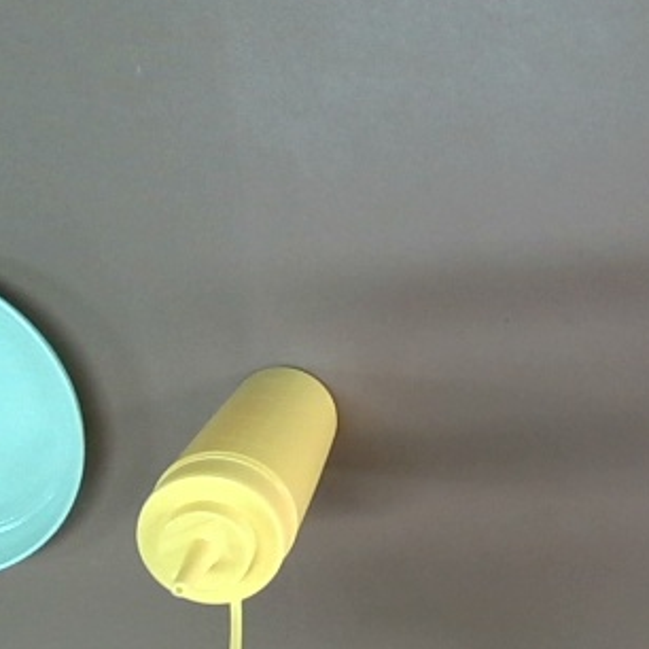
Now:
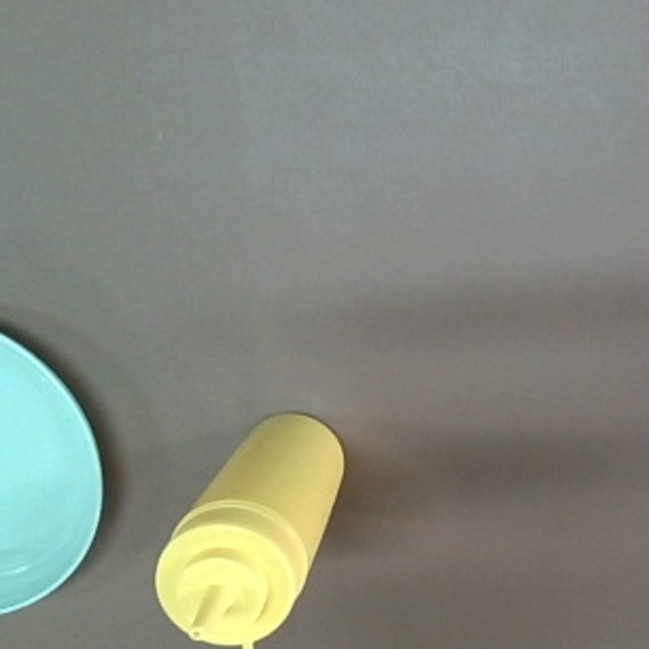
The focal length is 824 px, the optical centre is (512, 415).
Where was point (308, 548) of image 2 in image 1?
[298, 503]
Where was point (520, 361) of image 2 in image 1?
[521, 312]
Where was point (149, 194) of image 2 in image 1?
[129, 132]
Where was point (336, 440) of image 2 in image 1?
[328, 393]
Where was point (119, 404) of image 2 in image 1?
[101, 356]
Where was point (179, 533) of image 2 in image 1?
[161, 485]
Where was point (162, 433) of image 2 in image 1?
[146, 387]
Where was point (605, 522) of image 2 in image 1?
[608, 481]
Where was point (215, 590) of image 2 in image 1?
[199, 545]
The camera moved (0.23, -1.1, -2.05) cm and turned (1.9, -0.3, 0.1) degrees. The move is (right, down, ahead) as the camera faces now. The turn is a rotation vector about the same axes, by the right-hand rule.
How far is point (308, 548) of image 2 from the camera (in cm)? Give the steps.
Match in image 1: (298, 503)
Lens distortion: small
Corrected for the turn = (298, 503) rotated by (-1.9, 0.3, -0.1) degrees = (302, 531)
Disparity in y = 531 - 548 = -17 px
Pixels from centre = 531 - 415 = 116 px
Depth = (focal length * move down - pixels from centre * move ahead) / disparity = (824 * (-1.1) - 116 * (-2.05)) / (-17) = (-906.4 - (-237.8)) / (-17) = -668.6 / (-17) = 39.3 cm
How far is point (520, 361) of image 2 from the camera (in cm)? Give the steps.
Match in image 1: (521, 312)
Lens distortion: small
Corrected for the turn = (521, 312) rotated by (-1.9, 0.3, -0.1) degrees = (525, 340)
Disparity in y = 340 - 361 = -21 px
Pixels from centre = 340 - 415 = -75 px
Depth = (focal length * move down - pixels from centre * move ahead) / disparity = (824 * (-1.1) - (-75) * (-2.05)) / (-21) = (-906.4 - 153.75) / (-21) = -1060.15 / (-21) = 50.5 cm
